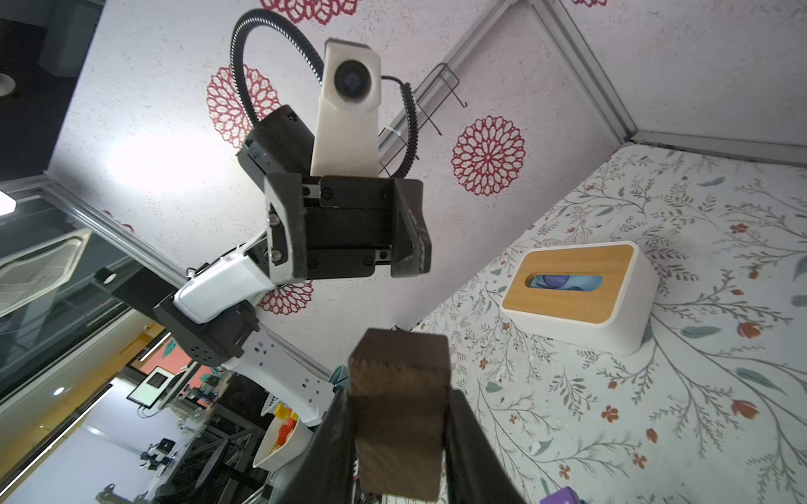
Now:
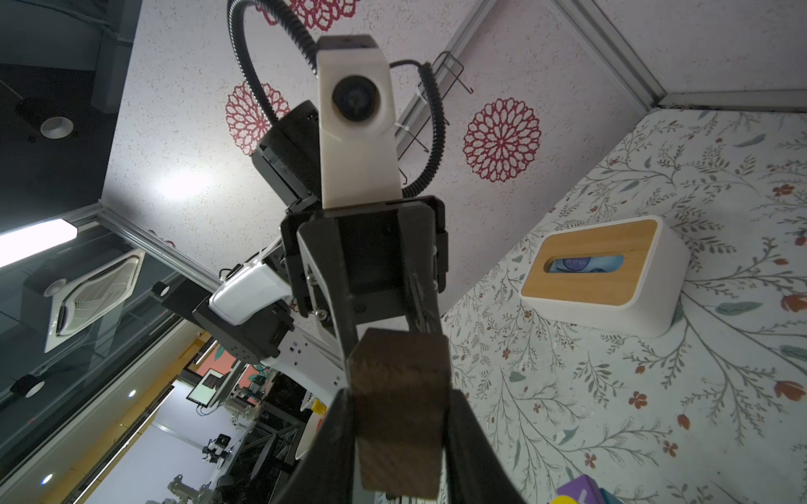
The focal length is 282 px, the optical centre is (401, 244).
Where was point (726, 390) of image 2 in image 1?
[690, 407]
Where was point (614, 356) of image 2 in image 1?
[588, 371]
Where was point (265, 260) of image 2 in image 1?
[247, 252]
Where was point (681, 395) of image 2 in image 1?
[650, 411]
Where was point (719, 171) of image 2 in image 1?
[684, 206]
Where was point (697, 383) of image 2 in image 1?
[664, 399]
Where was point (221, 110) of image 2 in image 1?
[202, 90]
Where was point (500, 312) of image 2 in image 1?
[478, 323]
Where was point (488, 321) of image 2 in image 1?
[465, 331]
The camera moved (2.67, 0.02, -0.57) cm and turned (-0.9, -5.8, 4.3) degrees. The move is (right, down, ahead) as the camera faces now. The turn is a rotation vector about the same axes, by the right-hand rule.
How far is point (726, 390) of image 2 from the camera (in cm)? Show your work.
Match in image 1: (690, 407)
Lens distortion: small, but non-square pixels can throw off triangulation
Depth by eye: about 24.9 cm
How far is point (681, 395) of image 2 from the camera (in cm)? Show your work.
Match in image 1: (650, 411)
Lens distortion: small, but non-square pixels can throw off triangulation
Depth by eye: about 27.2 cm
